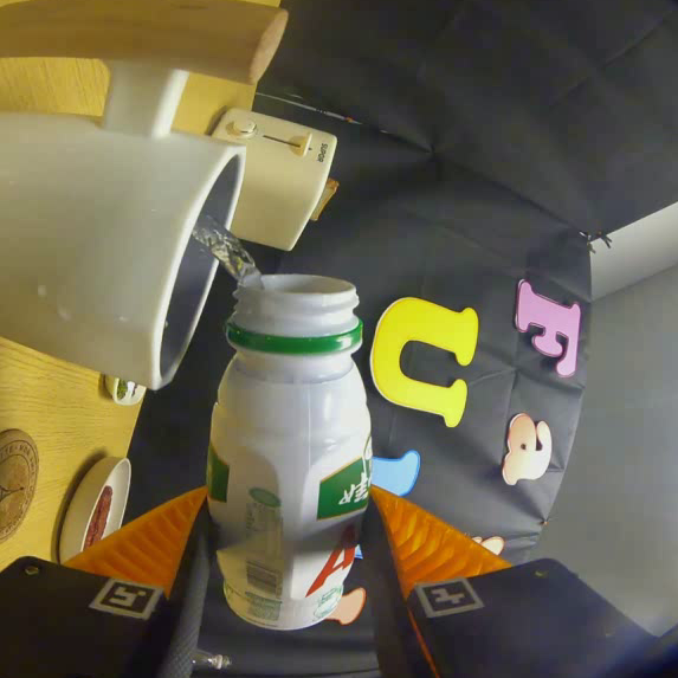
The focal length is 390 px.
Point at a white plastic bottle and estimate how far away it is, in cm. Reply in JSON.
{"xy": [286, 469], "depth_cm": 9.6}
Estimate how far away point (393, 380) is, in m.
0.875
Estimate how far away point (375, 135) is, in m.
0.979
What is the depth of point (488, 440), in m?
0.916
